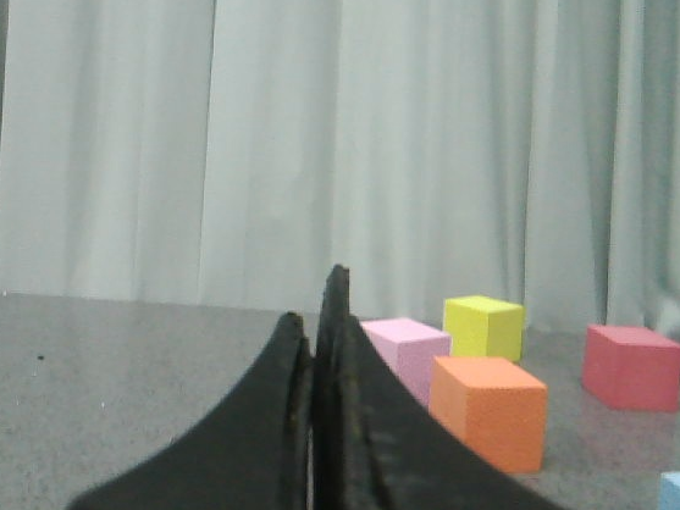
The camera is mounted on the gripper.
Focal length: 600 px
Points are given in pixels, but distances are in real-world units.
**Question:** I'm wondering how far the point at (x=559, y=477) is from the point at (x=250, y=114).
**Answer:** 57.4cm

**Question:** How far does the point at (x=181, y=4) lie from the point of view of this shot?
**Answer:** 78.7cm

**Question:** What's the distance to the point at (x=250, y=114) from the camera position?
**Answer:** 79.6cm

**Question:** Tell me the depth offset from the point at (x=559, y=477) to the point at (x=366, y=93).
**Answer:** 37.5cm

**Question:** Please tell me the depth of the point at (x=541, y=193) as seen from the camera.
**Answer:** 78.3cm

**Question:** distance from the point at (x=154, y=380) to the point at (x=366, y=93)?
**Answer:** 46.2cm

